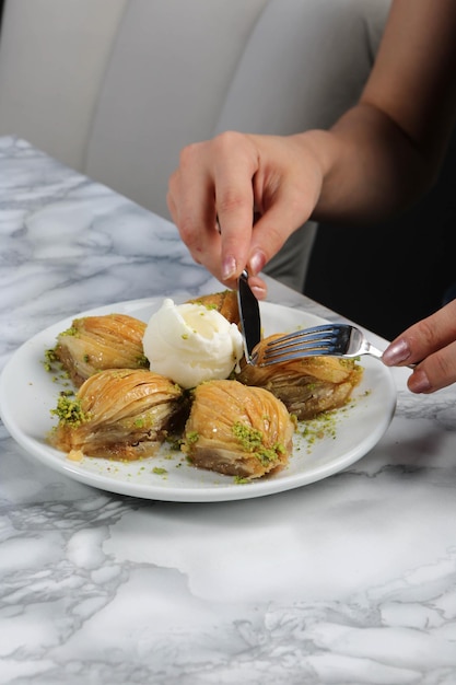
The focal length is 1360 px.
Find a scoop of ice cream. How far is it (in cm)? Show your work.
Pixel: (191, 344)
Endpoints: (144, 333), (242, 355)
Apparent size = sqrt((242 - 144)**2 + (355 - 333)**2) = 100 px
True size ~ 5.7 cm
Depth = focal length * true size / apparent size = 1360 * 5.7 / 100 = 77.5 cm
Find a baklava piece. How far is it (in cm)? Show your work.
Pixel: (237, 430)
Endpoints: (189, 416), (291, 445)
Apparent size = sqrt((291 - 189)**2 + (445 - 416)**2) = 106 px
True size ~ 5.6 cm
Depth = focal length * true size / apparent size = 1360 * 5.6 / 106 = 71.8 cm
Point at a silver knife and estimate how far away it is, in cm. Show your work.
Pixel: (248, 316)
Endpoints: (244, 269), (252, 362)
Apparent size = sqrt((252 - 244)**2 + (362 - 269)**2) = 93 px
True size ~ 5.7 cm
Depth = focal length * true size / apparent size = 1360 * 5.7 / 93 = 83.4 cm
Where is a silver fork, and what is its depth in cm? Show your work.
Pixel: (317, 345)
Endpoints: (254, 352), (366, 339)
Apparent size = sqrt((366 - 254)**2 + (352 - 339)**2) = 113 px
True size ~ 6.5 cm
Depth = focal length * true size / apparent size = 1360 * 6.5 / 113 = 78.2 cm
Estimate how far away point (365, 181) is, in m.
1.130
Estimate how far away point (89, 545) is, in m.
0.696
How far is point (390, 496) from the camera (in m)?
0.739
